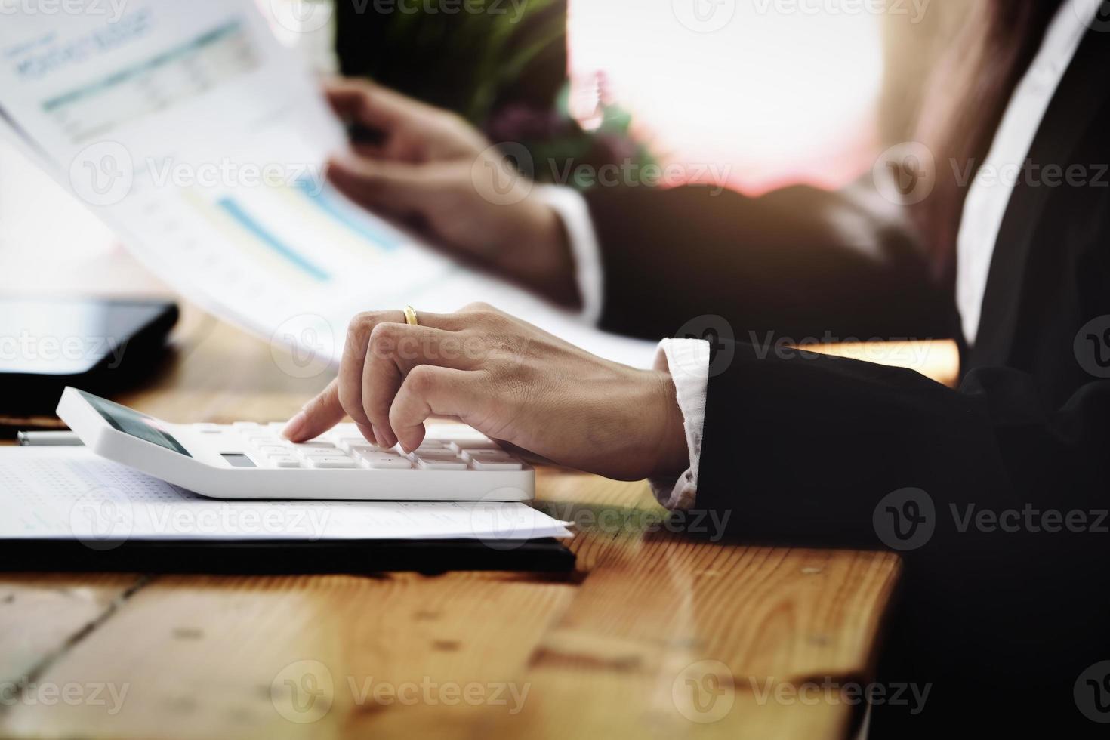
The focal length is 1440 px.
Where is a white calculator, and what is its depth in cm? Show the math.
Pixel: (301, 461)
Opposite edges: (58, 415), (534, 482)
Size in pixels = sqrt((534 - 58)**2 + (482 - 415)**2) = 481 px
True size ~ 17.5 cm
Distance from the camera = focal length * true size / size in pixels = 1440 * 17.5 / 481 = 52.4 cm
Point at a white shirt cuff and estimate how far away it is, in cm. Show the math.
Pixel: (691, 408)
Opposite edges: (679, 508), (689, 340)
Size in pixels = sqrt((689 - 679)**2 + (508 - 340)**2) = 168 px
True size ~ 6.3 cm
Distance from the camera = focal length * true size / size in pixels = 1440 * 6.3 / 168 = 54.0 cm
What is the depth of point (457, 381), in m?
0.54
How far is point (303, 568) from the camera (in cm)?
47.2
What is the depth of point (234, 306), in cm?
76.5
